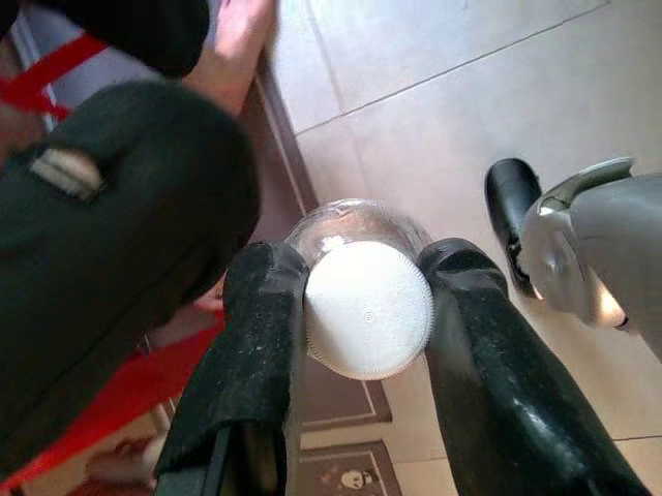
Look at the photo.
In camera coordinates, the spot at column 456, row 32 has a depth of 582mm.
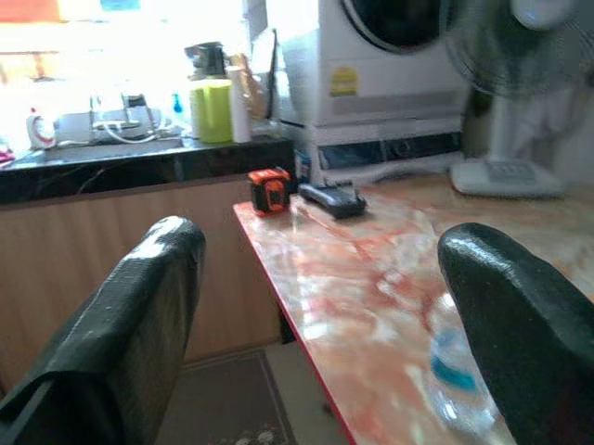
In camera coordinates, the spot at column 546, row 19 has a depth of 839mm.
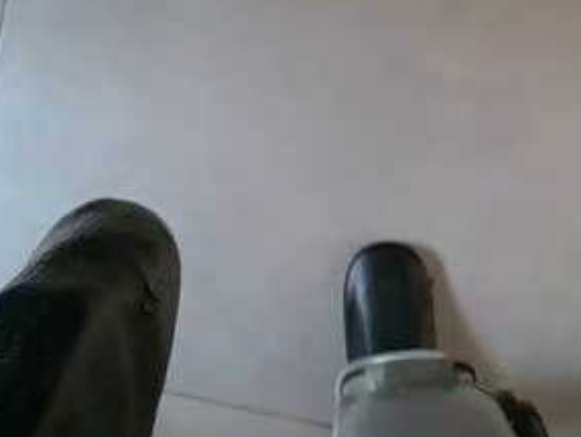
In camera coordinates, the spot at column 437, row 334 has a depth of 670mm.
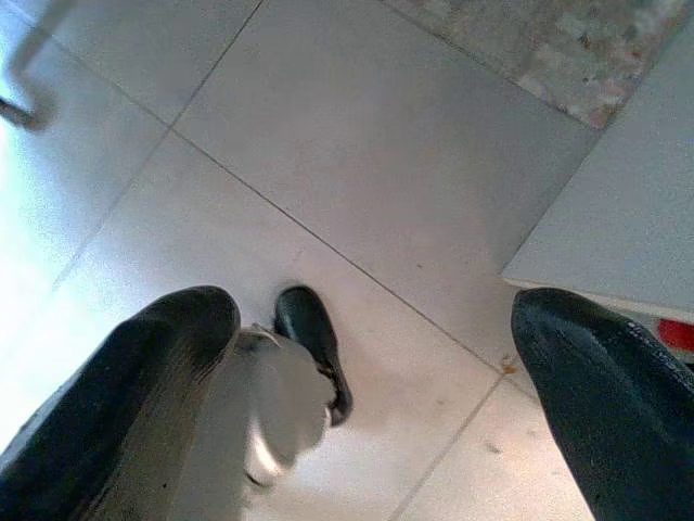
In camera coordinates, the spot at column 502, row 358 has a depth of 621mm.
